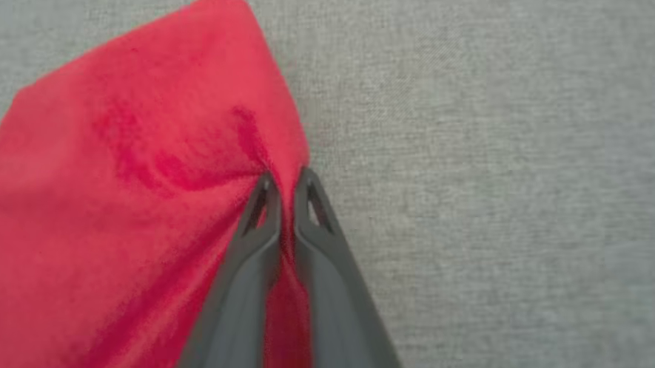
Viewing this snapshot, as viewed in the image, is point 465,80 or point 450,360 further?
point 465,80

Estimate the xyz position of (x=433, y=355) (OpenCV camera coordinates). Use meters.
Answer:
(0.029, 0.048, 0.113)

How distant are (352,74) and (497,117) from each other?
0.053m

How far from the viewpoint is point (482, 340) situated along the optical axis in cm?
11.5

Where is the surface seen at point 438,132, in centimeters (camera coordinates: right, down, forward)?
(3.8, -1.8, 13.3)

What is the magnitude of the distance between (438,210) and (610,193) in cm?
5.5

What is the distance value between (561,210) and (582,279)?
2.1cm

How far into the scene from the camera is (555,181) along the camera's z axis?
5.08 inches

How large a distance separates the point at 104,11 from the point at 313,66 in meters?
0.103

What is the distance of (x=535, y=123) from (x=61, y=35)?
0.647 ft

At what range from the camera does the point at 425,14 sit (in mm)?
149

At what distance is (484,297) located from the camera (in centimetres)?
11.8

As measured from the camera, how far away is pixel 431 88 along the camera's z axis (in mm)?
138

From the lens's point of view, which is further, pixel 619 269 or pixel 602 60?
pixel 602 60

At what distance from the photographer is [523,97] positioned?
13.8 centimetres

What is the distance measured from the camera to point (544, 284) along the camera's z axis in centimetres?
12.0

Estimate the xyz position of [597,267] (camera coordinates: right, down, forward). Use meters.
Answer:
(0.080, 0.024, 0.122)

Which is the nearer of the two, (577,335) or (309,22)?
(577,335)

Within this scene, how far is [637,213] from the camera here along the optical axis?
127 millimetres

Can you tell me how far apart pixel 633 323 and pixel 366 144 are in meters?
0.092

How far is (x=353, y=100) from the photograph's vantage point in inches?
5.35
